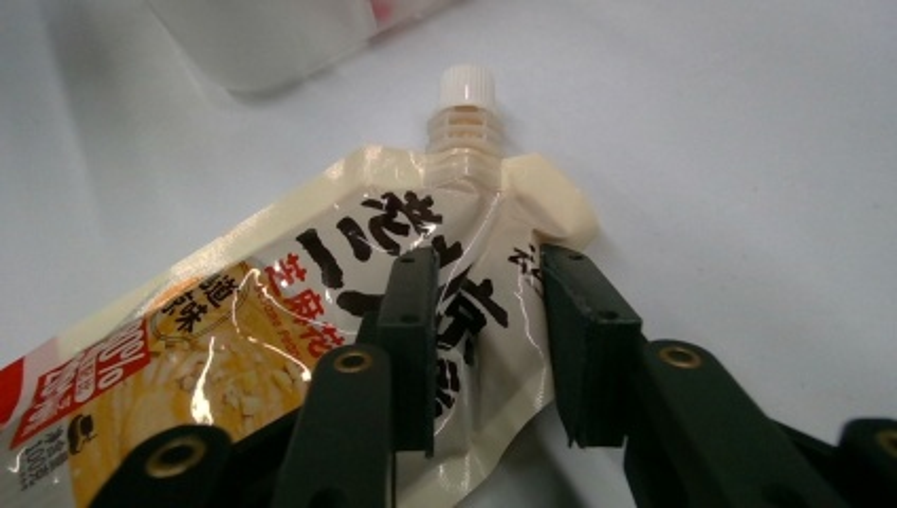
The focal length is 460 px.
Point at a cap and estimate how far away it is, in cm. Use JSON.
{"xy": [468, 87], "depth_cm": 13.1}
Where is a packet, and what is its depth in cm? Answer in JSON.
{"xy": [199, 352], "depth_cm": 10.2}
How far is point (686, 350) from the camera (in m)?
0.07
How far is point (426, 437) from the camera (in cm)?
6.8
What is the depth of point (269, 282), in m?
0.11
